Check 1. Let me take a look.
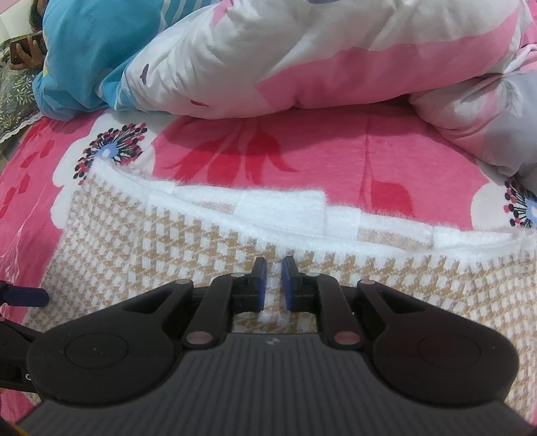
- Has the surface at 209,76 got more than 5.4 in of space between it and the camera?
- yes
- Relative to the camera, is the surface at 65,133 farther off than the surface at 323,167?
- yes
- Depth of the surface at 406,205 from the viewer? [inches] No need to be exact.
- 9 in.
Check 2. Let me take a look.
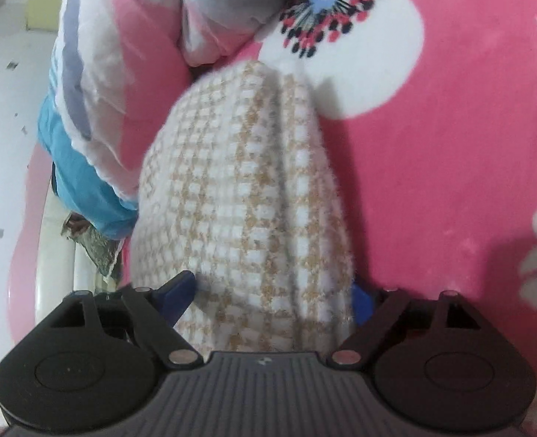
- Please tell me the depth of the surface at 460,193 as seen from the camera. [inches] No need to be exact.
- The camera is 3 in from the surface at 460,193.
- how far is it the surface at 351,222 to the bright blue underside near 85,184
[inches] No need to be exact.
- About 26 in, straight-line.
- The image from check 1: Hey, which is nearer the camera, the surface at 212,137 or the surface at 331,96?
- The surface at 331,96 is nearer the lens.
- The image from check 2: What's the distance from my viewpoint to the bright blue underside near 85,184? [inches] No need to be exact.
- I'd estimate 23 in.
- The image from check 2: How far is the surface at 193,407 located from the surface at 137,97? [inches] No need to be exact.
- Roughly 16 in in a straight line.
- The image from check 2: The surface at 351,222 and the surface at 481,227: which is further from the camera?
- The surface at 351,222, I'd say.
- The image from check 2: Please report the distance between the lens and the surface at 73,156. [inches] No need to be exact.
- Somewhere near 21 in.
